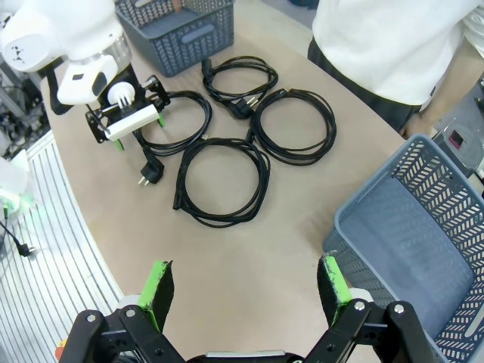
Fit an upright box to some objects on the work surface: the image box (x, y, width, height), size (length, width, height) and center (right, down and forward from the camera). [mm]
- coiled black power cable: [173, 138, 98, 90], [159, 157, 23], [-33, -2, 464] mm
- coiled black power cable: [202, 56, 76, 63], [192, 152, 35], [-12, -221, 557] mm

